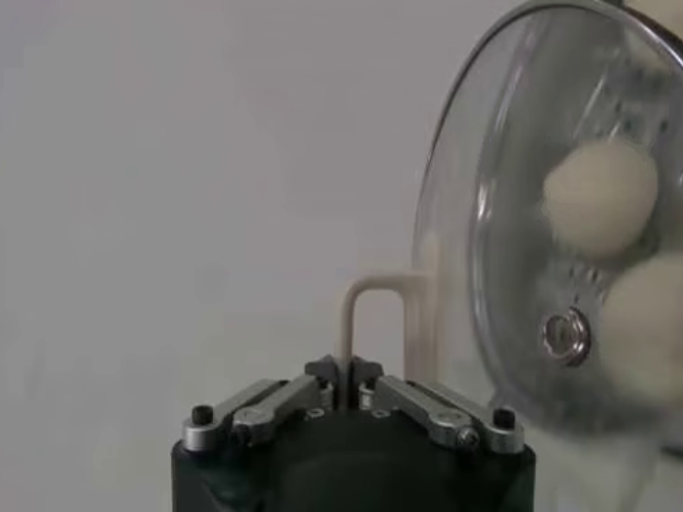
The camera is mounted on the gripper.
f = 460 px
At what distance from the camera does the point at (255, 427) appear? It's 149mm away.
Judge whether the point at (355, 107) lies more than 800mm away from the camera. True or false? false
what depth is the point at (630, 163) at It's roughly 297mm from the lens.
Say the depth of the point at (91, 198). Estimated at 506mm.
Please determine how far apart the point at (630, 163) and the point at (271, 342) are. Best guess: 359mm.
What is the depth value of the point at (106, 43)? The point at (106, 43) sits about 521mm away.
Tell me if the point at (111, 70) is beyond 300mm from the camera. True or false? true
